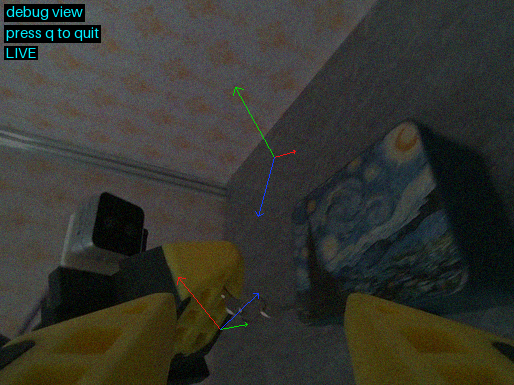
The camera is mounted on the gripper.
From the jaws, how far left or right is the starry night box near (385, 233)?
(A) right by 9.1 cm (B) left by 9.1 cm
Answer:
(A) right by 9.1 cm
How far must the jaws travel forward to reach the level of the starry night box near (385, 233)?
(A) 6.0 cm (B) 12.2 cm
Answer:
(B) 12.2 cm
